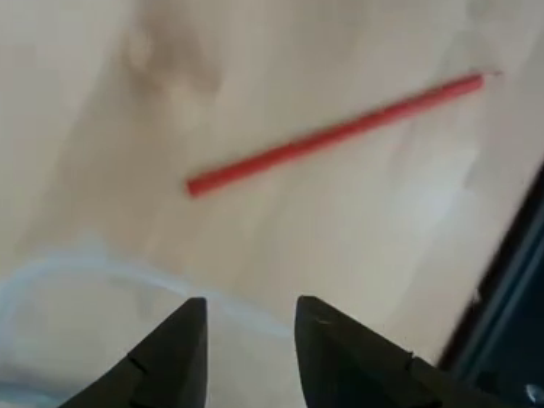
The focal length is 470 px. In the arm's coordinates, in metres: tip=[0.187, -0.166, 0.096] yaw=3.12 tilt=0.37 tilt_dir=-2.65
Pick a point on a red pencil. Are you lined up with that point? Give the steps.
Red pencil: pixel (337, 132)
Going straight down, the gripper lands at: (151, 246)
Error right in the picture ≈ 0.088 m
Error up in the picture ≈ 0.050 m
Picture right, in the arm's axes = (cos(yaw), sin(yaw)) = (cos(3.12), sin(3.12)) = (-1.000, 0.022)
Picture up, in the arm's axes = (-sin(yaw), cos(yaw)) = (-0.022, -1.000)
Move = error right × picture right + error up × picture up = 0.088 × (-1.000, 0.022) + 0.050 × (-0.022, -1.000) = (-0.089, -0.048) m
New position = tip + move = (0.187, -0.166) + (-0.089, -0.048) = (0.098, -0.214) m
Distance to move = √((-0.089)² + (-0.048)²) = 0.101 m
Lined up (within 0.02 m)? 0.101 ≥ 0.02, so no
